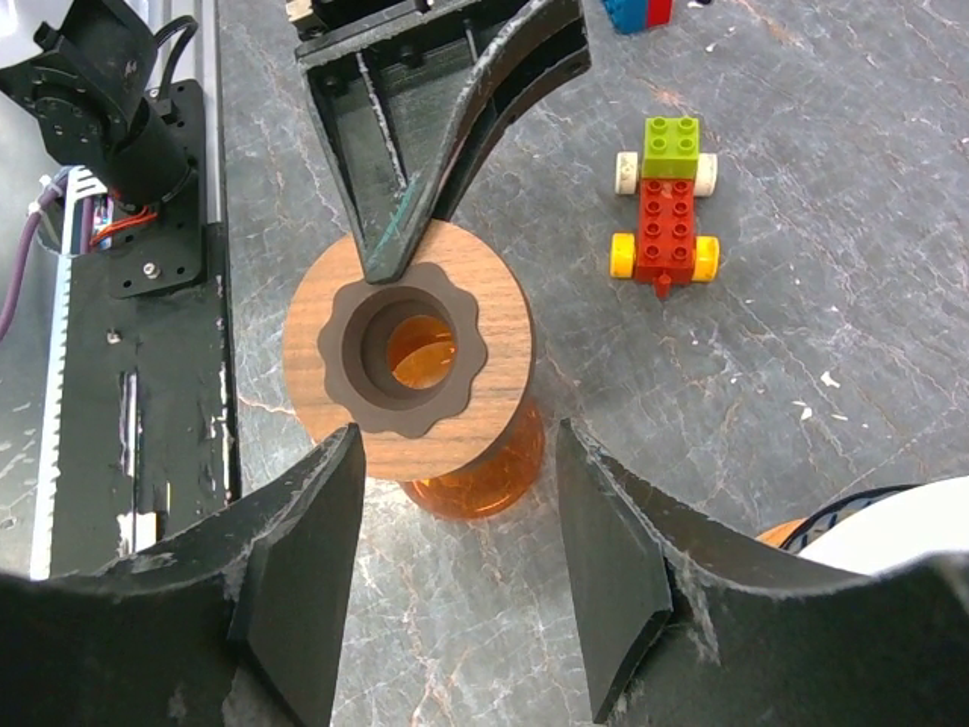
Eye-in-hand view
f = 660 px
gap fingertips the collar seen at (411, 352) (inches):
4.9
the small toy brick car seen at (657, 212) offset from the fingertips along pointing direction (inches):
9.4
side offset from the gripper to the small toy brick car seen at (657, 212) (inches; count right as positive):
4.6
